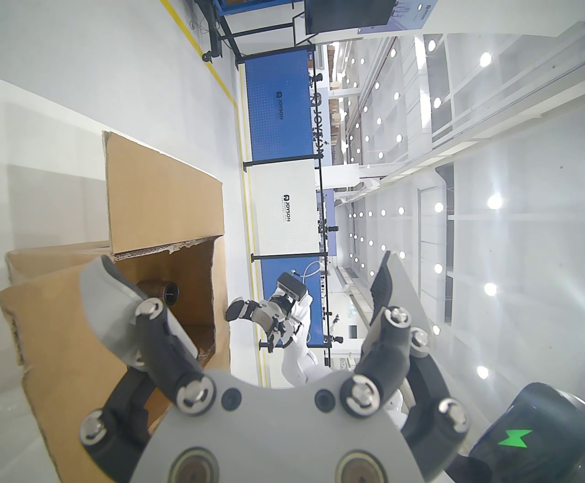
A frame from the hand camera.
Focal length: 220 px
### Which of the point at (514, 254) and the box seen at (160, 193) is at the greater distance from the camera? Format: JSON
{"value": "point at (514, 254)"}

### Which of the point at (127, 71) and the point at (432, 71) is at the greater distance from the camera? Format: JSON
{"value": "point at (432, 71)"}

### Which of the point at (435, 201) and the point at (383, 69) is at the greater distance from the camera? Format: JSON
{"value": "point at (383, 69)"}

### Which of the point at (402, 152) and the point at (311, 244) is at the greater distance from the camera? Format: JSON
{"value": "point at (402, 152)"}

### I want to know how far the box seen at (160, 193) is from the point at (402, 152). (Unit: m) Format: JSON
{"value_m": 6.26}

